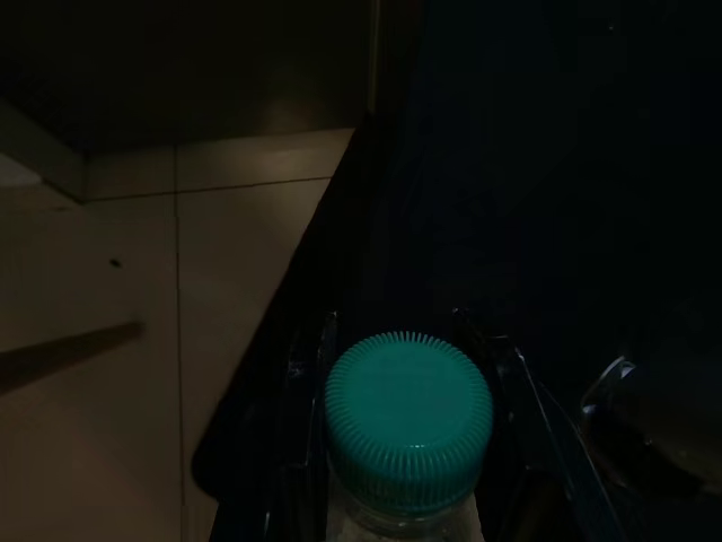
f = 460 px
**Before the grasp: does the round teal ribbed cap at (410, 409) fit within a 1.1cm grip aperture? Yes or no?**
no

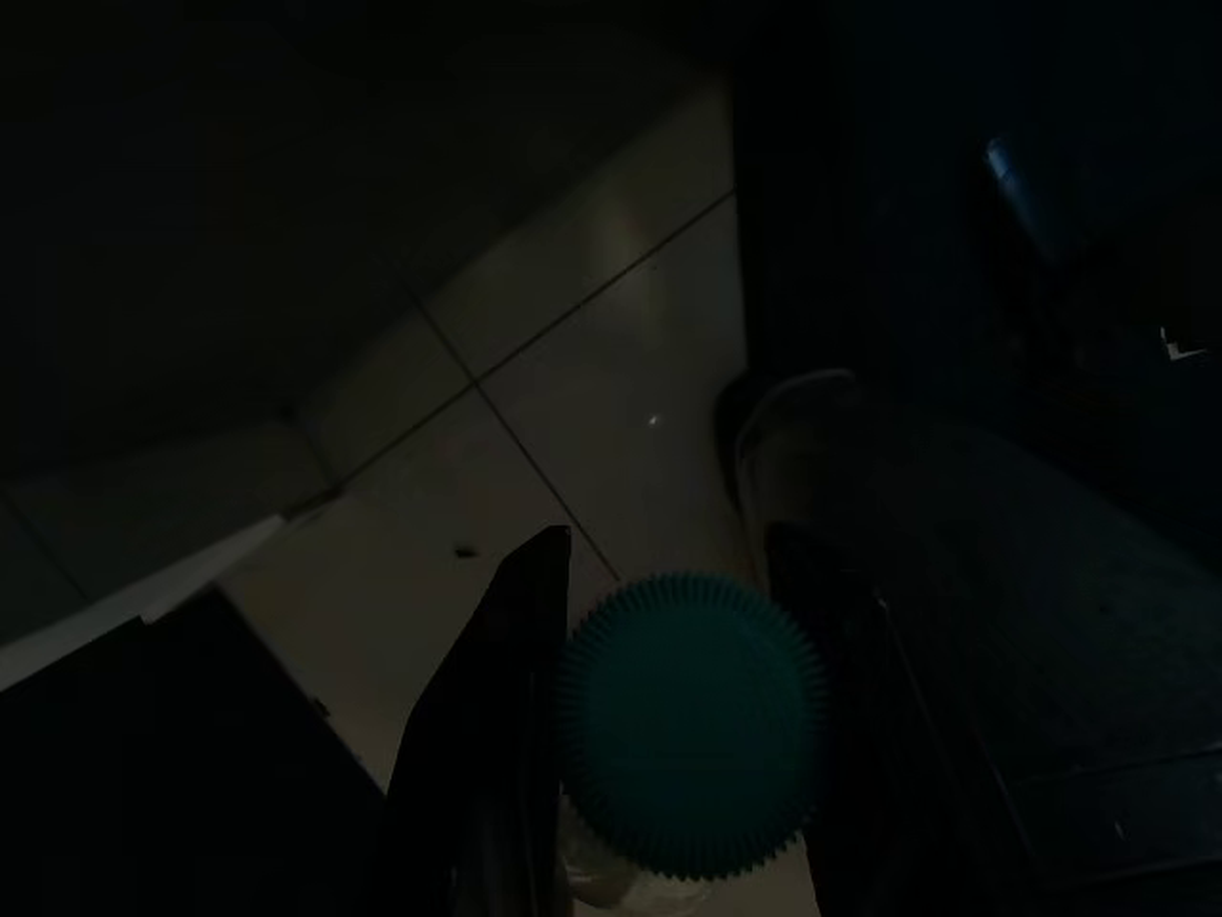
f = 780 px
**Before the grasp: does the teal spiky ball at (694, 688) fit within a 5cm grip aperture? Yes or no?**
yes

